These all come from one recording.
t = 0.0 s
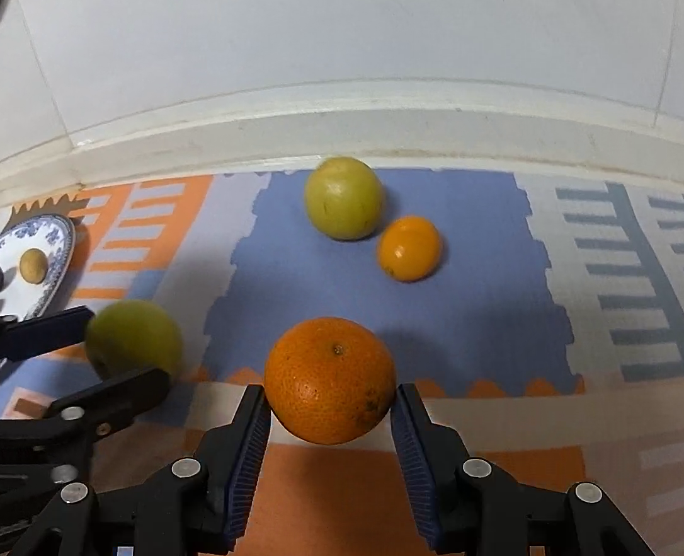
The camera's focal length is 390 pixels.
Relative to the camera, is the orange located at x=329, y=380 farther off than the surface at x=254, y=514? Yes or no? no
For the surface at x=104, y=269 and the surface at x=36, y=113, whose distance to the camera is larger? the surface at x=36, y=113
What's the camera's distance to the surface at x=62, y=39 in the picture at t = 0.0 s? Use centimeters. 24.3 centimeters
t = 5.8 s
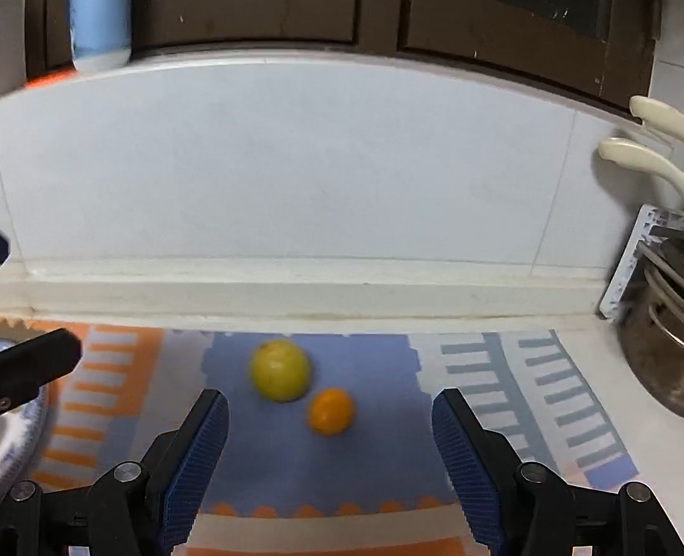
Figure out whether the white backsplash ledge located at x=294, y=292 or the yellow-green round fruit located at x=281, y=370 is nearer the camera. the yellow-green round fruit
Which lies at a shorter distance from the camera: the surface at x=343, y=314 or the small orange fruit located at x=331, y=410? the small orange fruit located at x=331, y=410
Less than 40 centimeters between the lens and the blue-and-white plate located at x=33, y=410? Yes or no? yes
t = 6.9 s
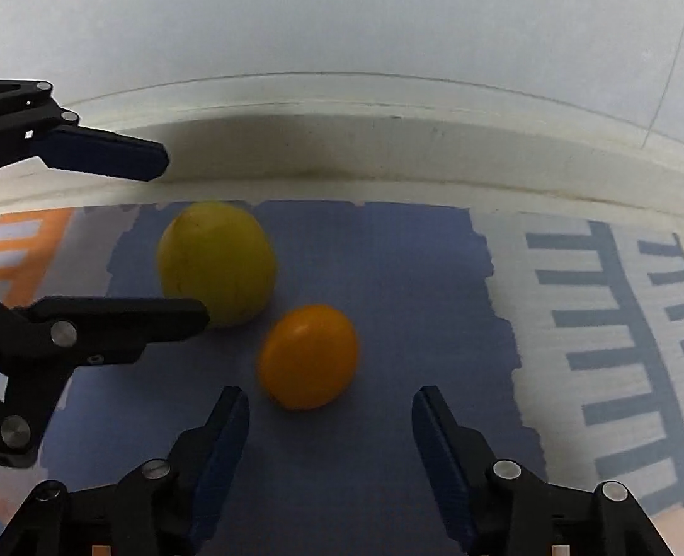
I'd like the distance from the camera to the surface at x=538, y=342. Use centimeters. 15.6 centimeters
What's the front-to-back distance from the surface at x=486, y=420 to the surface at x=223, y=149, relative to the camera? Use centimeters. 8.1 centimeters
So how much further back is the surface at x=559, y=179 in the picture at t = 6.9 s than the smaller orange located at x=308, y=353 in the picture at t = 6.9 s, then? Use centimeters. 10.6 centimeters
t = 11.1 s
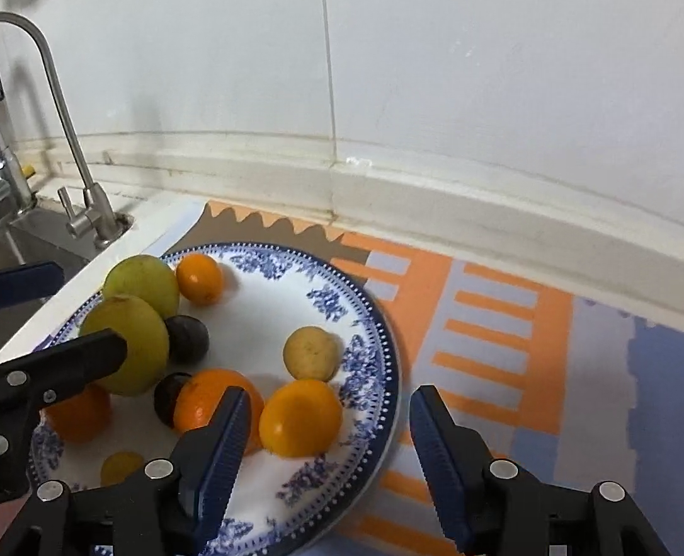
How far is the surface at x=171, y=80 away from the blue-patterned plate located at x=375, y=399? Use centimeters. 32.9 centimeters
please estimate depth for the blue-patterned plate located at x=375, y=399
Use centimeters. 17.4 centimeters
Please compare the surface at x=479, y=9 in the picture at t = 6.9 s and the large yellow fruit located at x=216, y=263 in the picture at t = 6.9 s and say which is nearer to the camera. the large yellow fruit located at x=216, y=263 in the picture at t = 6.9 s
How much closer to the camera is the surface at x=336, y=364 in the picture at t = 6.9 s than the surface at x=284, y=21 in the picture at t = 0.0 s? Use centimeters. 12.6 centimeters
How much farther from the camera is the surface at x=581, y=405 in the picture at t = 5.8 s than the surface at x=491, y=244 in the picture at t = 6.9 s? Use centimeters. 11.2 centimeters
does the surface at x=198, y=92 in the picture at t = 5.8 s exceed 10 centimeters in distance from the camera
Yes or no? yes
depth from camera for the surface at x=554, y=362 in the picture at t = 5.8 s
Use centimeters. 35.6 centimeters
